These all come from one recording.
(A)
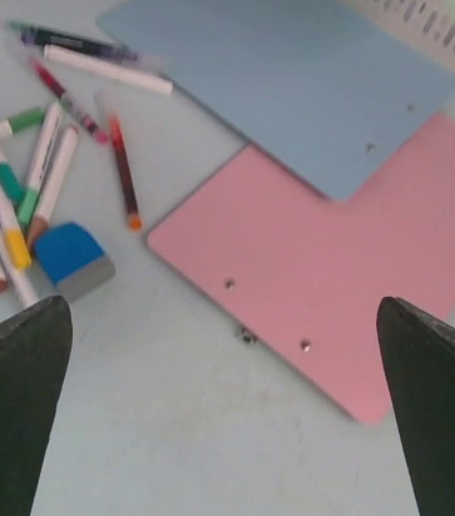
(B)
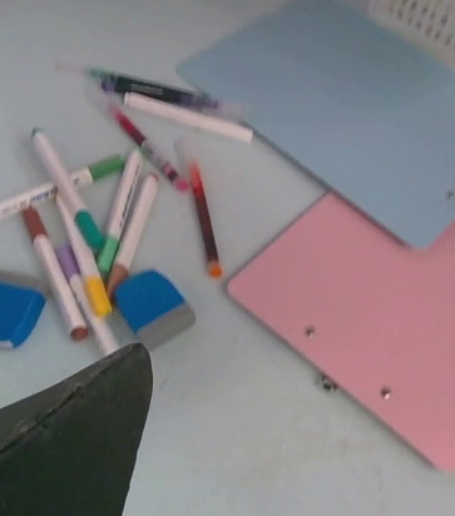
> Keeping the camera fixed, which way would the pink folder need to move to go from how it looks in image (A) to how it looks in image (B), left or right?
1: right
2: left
1
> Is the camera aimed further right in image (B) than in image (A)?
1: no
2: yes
1
